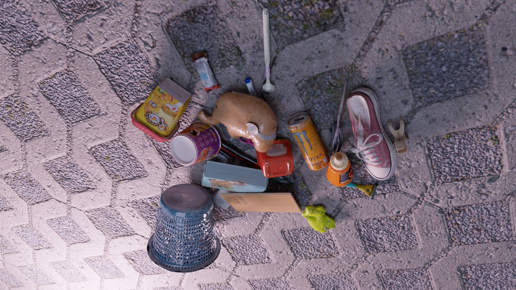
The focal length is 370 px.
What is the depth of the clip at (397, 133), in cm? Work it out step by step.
Edges: (390, 119), (399, 153)
Physical span across the line of sight ≈ 7.9 cm
Span in the image = √((399 - 390)² + (153 - 119)²) = 35 px
Depth = focal length · physical span / span in the image = 370 · 7.9 / 35 = 83.5 cm
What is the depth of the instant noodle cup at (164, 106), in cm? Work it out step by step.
Edges: (179, 85), (145, 133)
Physical span across the line of sight ≈ 14.8 cm
Span in the image = √((179 - 145)² + (133 - 85)²) = 59 px
Depth = focal length · physical span / span in the image = 370 · 14.8 / 59 = 92.8 cm
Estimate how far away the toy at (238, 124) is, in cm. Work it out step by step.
Edges: (200, 111), (269, 148)
Physical span across the line of sight ≈ 19.4 cm
Span in the image = √((269 - 200)² + (148 - 111)²) = 78 px
Depth = focal length · physical span / span in the image = 370 · 19.4 / 78 = 92.0 cm
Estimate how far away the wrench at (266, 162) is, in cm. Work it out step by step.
Edges: (220, 150), (291, 150)
Physical span across the line of sight ≈ 19.5 cm
Span in the image = 291 - 220 = 71 px
Depth = focal length · physical span / span in the image = 370 · 19.5 / 71 = 101.6 cm
